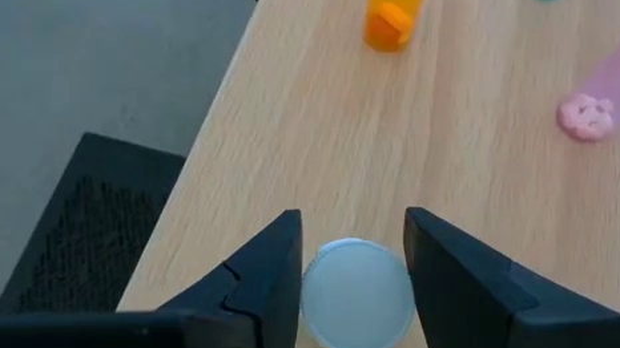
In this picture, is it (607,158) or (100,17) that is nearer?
(607,158)

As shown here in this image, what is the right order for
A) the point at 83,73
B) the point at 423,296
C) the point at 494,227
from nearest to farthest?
1. the point at 423,296
2. the point at 494,227
3. the point at 83,73

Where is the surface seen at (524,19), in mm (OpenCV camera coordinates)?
(104, -75, 204)

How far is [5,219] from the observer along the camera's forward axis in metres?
1.146

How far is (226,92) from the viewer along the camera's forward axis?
0.192 m

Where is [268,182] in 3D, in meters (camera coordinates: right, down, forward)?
(-0.017, 0.003, 0.176)

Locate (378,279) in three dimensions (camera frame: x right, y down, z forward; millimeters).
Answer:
(16, 24, 100)

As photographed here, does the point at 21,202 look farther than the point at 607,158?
Yes

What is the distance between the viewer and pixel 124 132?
122.5cm

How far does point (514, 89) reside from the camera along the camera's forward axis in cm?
19.1

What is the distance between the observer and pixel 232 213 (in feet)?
0.564

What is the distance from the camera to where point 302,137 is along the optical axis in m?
0.183

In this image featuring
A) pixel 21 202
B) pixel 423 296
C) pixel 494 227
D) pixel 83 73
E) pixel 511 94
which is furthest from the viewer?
pixel 83 73

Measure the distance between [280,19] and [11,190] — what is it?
1.261 meters

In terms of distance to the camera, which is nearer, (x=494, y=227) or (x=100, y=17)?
(x=494, y=227)

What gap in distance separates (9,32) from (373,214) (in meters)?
1.601

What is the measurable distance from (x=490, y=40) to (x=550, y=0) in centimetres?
4.2

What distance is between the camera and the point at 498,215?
171 mm

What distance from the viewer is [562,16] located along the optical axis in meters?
0.204

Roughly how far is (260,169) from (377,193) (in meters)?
0.049

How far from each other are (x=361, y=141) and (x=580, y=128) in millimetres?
93

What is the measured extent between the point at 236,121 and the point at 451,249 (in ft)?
0.415

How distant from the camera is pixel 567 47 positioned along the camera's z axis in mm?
198
